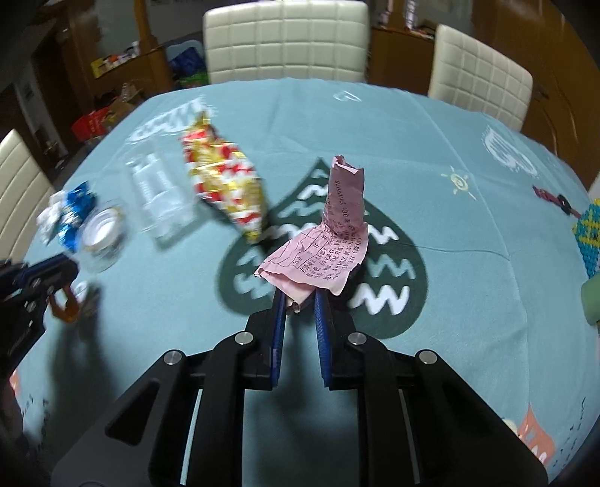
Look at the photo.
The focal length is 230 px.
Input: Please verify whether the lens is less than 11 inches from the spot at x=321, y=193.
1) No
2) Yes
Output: 2)
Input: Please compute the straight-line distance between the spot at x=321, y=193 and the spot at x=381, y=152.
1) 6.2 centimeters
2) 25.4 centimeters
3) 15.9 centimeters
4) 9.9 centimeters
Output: 4)
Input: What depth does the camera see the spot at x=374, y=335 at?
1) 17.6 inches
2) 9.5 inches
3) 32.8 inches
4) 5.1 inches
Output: 4)
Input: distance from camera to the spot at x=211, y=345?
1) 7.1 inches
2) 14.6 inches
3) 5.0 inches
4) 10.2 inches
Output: 3)
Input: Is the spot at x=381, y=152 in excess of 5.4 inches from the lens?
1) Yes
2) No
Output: 1)
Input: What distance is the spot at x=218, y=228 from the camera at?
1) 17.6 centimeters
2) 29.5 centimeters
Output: 1)
